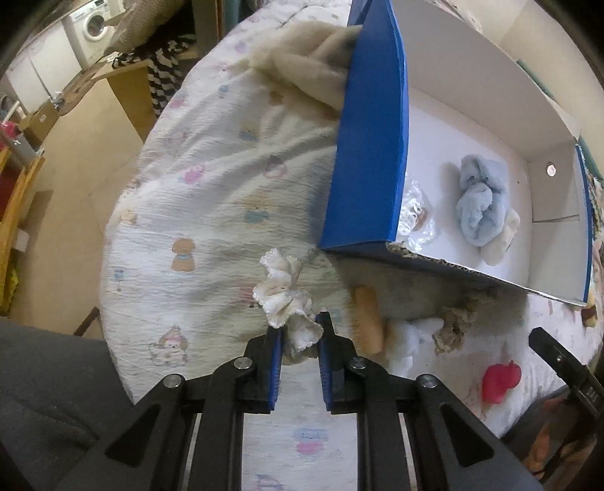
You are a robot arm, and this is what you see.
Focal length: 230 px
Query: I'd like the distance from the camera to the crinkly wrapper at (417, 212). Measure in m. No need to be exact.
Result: 0.19 m
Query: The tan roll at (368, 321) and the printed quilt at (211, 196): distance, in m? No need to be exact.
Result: 0.16 m
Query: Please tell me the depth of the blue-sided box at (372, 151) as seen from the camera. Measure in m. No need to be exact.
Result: 0.10 m
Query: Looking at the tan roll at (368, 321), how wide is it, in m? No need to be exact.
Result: 0.02 m
